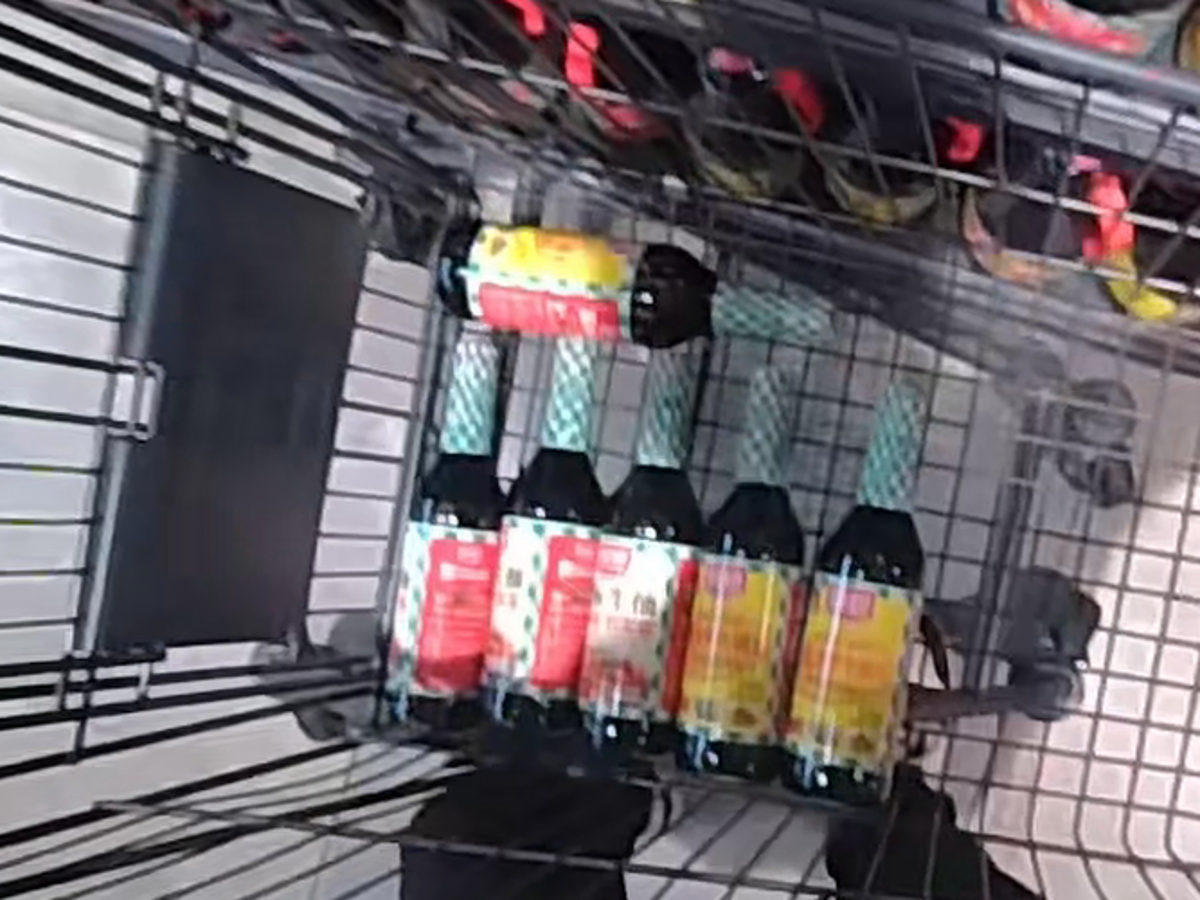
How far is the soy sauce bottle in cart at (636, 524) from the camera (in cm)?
81.5
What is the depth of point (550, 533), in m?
0.804
